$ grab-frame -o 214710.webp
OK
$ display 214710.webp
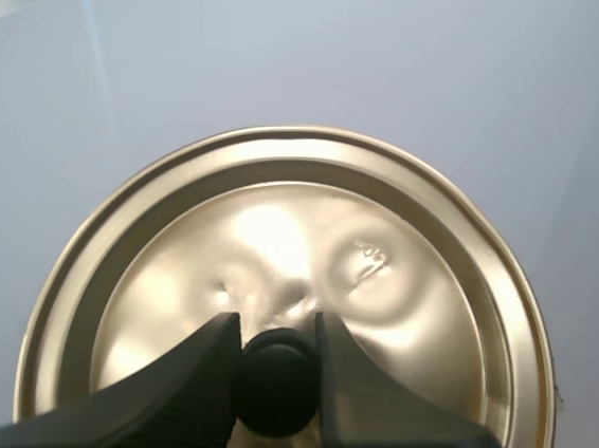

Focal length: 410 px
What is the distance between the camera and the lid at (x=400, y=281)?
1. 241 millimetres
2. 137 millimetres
2.
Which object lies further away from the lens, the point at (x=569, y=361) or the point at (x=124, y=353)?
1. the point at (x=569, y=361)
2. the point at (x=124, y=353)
1.
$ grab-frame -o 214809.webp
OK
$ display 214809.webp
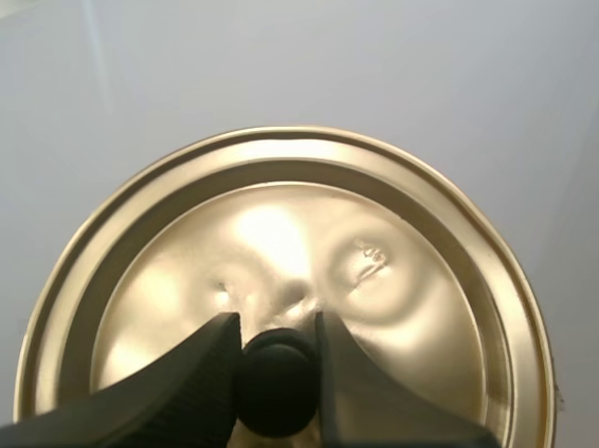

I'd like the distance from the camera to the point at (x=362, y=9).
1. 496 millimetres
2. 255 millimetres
1.
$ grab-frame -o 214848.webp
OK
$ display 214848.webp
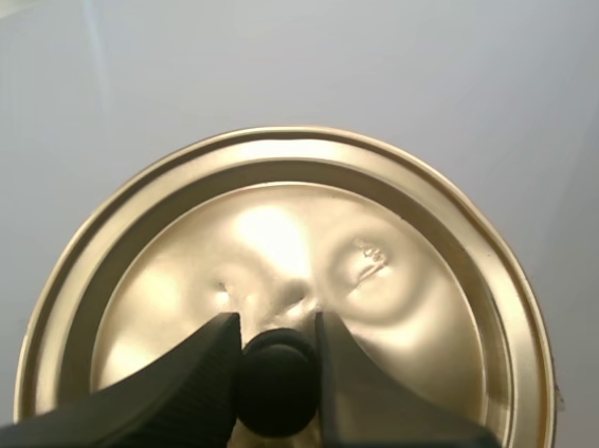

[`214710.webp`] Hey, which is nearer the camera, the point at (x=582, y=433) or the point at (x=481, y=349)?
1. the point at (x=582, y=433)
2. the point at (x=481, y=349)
2.
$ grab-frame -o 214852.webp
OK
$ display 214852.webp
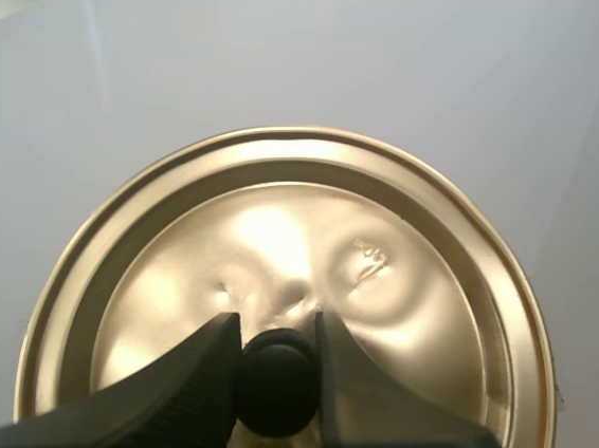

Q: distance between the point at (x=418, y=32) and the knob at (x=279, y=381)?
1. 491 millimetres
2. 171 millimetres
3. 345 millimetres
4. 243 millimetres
1.
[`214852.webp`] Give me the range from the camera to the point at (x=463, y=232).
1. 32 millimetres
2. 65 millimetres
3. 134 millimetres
3.
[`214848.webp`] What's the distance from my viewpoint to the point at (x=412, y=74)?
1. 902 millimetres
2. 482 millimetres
2.
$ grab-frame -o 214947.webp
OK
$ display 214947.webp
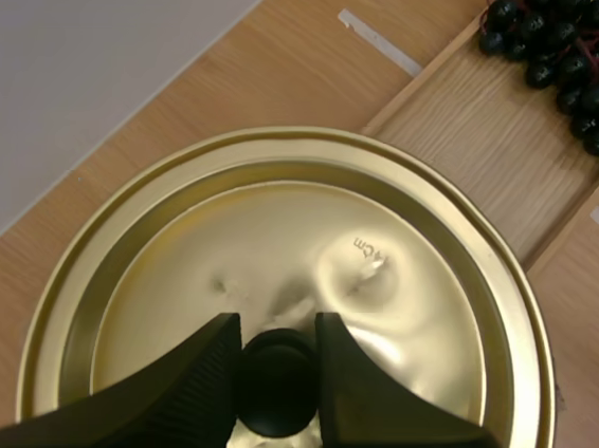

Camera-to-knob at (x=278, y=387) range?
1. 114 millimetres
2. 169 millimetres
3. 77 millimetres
1.
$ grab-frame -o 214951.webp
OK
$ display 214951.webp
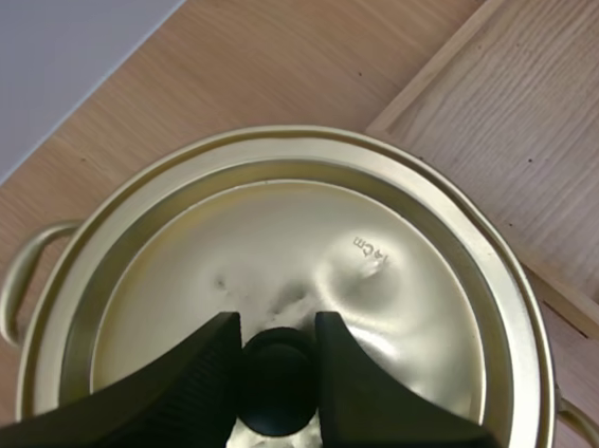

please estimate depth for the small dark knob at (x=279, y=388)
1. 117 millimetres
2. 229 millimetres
1.
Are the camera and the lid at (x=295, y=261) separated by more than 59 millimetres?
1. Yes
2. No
1.
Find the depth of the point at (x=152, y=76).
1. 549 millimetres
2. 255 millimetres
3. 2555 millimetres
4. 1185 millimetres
2.
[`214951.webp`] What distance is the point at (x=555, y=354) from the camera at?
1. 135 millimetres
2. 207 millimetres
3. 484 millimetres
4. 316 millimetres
2.
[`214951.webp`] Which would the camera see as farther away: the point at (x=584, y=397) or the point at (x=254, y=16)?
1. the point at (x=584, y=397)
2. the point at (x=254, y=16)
2.
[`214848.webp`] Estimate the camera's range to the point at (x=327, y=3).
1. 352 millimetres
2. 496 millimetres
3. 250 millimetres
2.
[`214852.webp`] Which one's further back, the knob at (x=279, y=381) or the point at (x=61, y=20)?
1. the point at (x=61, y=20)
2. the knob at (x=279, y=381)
1.
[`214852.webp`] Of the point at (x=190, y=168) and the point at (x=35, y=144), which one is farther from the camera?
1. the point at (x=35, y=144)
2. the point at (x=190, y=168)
1.
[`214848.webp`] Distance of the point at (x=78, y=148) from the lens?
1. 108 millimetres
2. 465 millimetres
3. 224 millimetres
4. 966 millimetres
2.
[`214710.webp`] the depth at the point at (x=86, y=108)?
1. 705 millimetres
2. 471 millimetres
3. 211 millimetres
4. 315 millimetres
2.
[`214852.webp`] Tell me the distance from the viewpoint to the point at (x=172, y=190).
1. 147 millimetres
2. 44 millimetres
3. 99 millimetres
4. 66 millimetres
1.
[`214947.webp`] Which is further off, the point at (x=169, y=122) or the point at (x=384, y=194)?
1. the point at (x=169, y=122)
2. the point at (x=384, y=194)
1.
